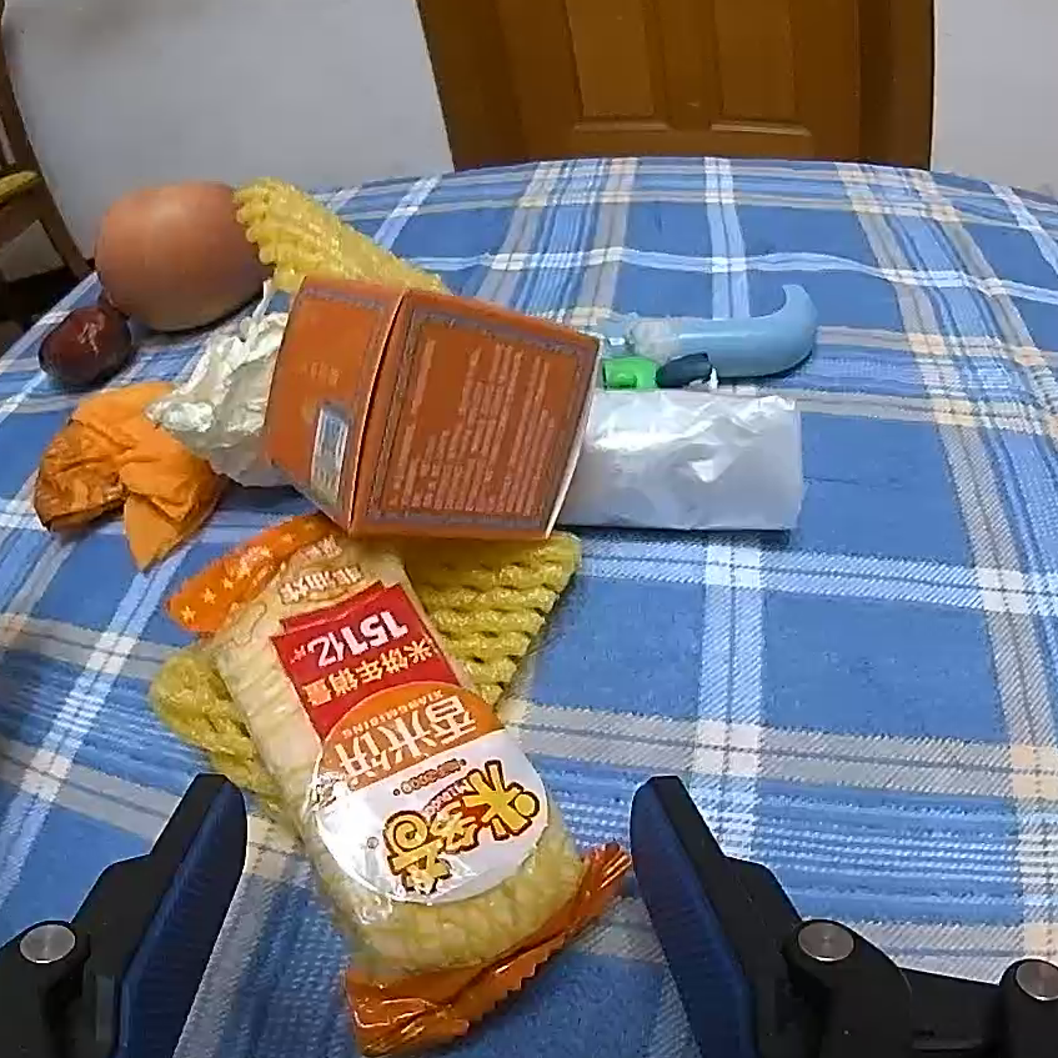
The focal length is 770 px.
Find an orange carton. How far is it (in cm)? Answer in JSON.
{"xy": [416, 410], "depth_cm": 12.8}
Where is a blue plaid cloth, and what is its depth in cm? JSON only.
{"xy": [1021, 697], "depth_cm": 12.6}
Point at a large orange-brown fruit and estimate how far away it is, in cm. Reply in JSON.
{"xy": [174, 257], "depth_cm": 26.9}
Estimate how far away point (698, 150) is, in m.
1.43
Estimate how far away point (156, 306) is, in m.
0.28
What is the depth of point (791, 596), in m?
0.16
